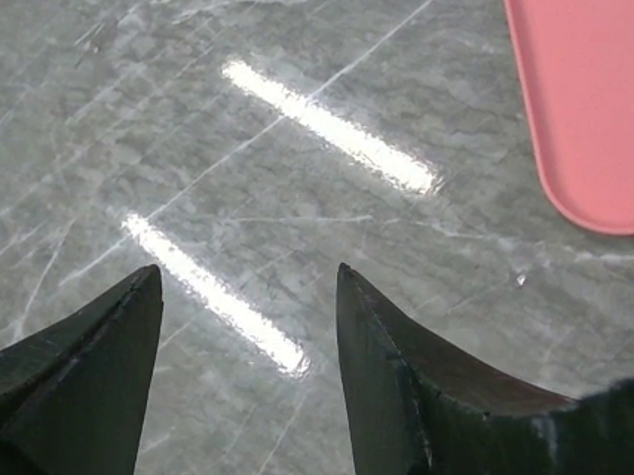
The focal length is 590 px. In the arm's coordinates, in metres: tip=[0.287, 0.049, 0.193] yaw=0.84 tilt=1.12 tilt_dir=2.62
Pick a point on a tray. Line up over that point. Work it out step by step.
Tray: pixel (627, 49)
Going straight down, the gripper lands at: (395, 307)
Offset right in the picture ≈ 0.121 m
Offset up in the picture ≈ 0.124 m
Picture right, in the arm's axes = (cos(yaw), sin(yaw)) = (cos(0.84), sin(0.84)) = (0.667, 0.745)
Picture up, in the arm's axes = (-sin(yaw), cos(yaw)) = (-0.745, 0.667)
Move = offset right × picture right + offset up × picture up = 0.121 × (0.667, 0.745) + 0.124 × (-0.745, 0.667) = (-0.012, 0.173) m
New position = tip + move = (0.287, 0.049) + (-0.012, 0.173) = (0.275, 0.222) m
Length of the move = √((-0.012)² + 0.173²) = 0.173 m
Lined up before the move (within 0.02 m)? 0.173 ≥ 0.02, so no
